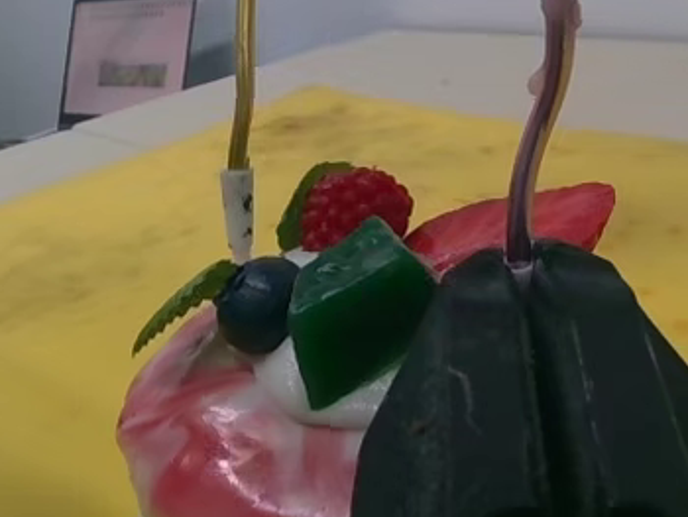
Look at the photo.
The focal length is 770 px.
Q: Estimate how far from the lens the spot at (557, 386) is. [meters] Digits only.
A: 0.067
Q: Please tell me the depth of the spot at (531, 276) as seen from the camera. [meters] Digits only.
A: 0.086
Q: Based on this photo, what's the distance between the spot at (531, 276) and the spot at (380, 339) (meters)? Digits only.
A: 0.028
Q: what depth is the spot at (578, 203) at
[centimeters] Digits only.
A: 12.3
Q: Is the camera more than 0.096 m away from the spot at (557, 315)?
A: No.
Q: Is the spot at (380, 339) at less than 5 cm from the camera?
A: No.
